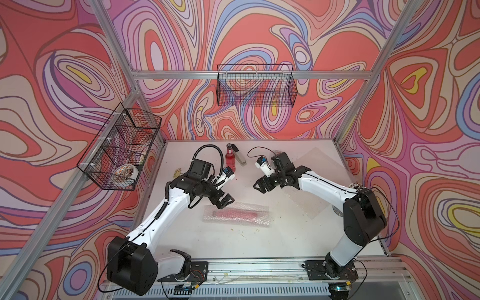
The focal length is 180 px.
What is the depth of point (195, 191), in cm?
57.8
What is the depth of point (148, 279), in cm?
41.7
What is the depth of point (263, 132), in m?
1.224
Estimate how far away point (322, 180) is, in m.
0.580
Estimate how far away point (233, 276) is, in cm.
74.0
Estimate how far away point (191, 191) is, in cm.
54.9
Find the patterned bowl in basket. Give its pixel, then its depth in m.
(126, 174), 0.732 m
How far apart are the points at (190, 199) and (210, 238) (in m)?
0.372
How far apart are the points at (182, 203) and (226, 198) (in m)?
0.203
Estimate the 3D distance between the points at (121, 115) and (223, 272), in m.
0.798
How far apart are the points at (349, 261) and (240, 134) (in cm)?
88.4
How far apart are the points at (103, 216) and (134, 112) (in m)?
0.511
